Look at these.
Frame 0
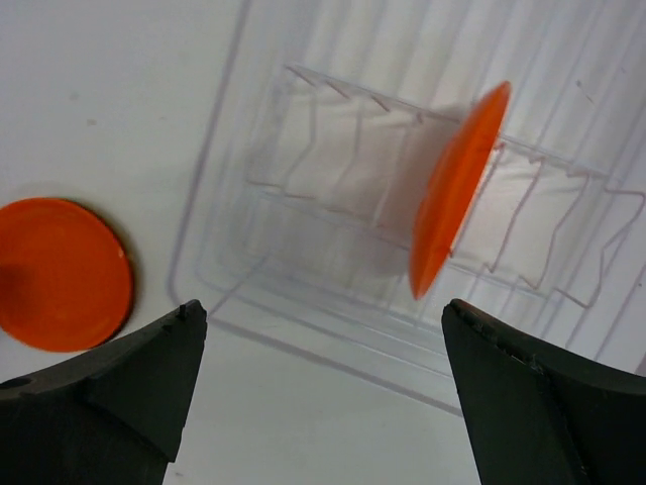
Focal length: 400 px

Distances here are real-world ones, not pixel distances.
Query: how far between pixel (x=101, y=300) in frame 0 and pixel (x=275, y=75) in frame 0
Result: 271 mm
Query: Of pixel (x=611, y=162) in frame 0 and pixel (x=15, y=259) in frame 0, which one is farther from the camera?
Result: Pixel (x=15, y=259) in frame 0
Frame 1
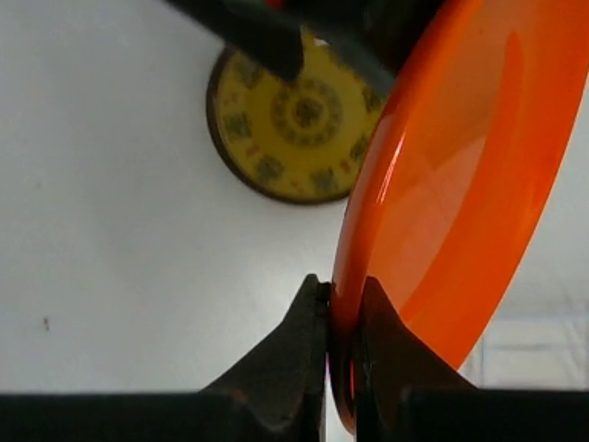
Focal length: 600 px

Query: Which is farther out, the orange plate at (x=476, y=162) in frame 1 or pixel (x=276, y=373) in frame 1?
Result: The orange plate at (x=476, y=162) in frame 1
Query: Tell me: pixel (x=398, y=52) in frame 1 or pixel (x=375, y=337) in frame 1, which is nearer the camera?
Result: Pixel (x=375, y=337) in frame 1
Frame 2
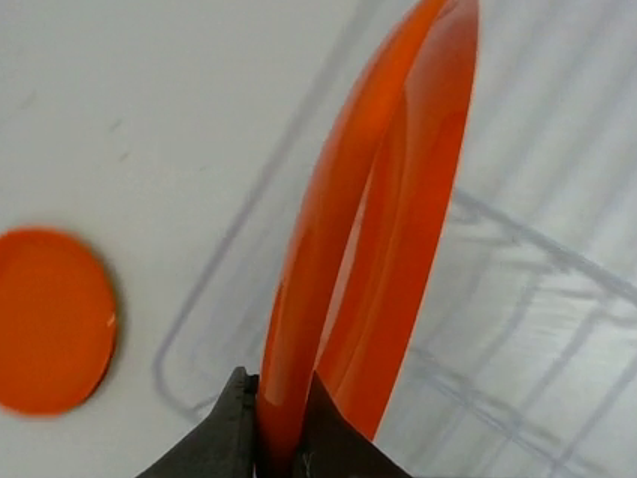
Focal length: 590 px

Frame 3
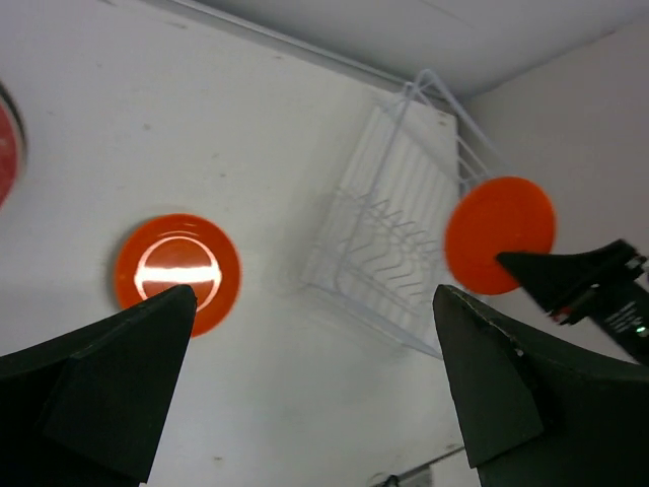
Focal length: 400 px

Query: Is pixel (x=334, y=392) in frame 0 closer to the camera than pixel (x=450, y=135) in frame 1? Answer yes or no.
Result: No
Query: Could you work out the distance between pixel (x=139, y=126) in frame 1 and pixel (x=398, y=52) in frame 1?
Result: 346 mm
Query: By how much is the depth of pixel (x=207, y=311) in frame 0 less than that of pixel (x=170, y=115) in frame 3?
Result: 110 mm
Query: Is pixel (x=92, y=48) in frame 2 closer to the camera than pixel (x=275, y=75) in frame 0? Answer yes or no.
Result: No
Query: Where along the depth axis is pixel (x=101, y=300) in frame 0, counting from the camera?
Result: 386 mm
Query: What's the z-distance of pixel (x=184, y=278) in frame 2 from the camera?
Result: 435 mm
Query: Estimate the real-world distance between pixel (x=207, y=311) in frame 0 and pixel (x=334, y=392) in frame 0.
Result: 147 mm
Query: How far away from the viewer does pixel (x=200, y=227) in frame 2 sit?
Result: 435 mm
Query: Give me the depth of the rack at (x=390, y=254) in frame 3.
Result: 712 mm
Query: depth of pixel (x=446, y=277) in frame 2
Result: 390 mm
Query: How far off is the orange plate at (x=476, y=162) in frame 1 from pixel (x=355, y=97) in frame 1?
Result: 276 mm
